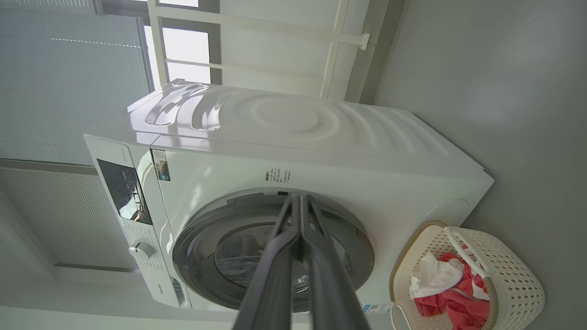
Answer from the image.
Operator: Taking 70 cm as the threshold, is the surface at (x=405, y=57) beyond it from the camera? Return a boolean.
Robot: True
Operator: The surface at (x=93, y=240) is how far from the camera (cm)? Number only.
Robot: 200.7
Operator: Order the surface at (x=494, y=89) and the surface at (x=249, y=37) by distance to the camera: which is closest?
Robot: surface at (x=494, y=89)
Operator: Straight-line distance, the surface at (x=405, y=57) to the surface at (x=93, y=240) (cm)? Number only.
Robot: 275.9
